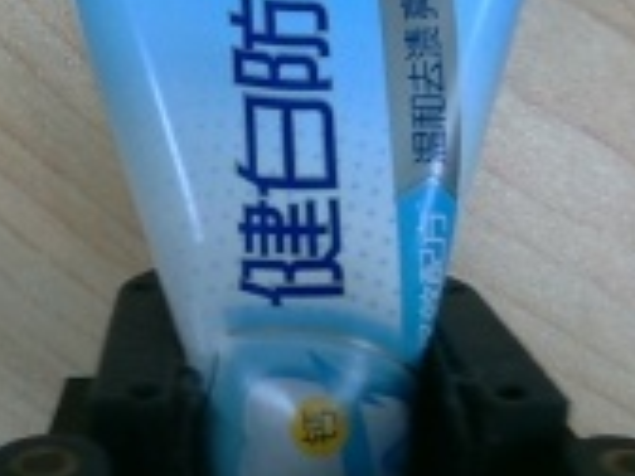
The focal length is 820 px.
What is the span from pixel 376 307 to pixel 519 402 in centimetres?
1.5

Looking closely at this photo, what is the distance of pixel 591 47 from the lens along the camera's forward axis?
0.116 meters

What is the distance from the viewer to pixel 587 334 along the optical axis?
0.122 metres

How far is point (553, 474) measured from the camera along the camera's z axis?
74 mm

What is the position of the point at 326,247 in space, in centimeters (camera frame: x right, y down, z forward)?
(0.1, 0.1, 7.6)

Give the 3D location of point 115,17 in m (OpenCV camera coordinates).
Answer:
(-0.019, -0.020, 0.074)

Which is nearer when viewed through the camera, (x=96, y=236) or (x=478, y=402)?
(x=478, y=402)

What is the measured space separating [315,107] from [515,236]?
52 mm

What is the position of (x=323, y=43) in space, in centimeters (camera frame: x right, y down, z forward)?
(0.0, -1.8, 7.6)

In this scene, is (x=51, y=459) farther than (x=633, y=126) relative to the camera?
No

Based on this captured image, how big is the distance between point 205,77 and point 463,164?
0.025m

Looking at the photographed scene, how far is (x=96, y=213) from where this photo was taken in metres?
0.111

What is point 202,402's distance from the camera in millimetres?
76

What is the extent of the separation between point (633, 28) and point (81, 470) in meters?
0.092

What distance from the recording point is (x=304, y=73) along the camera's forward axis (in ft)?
0.248

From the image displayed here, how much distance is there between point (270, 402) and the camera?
0.073m

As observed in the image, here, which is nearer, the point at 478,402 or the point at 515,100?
the point at 478,402

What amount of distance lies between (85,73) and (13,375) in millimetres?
44

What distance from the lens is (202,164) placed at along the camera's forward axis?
0.245 ft

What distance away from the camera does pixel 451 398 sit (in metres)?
0.077

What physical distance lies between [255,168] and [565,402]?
0.034 m
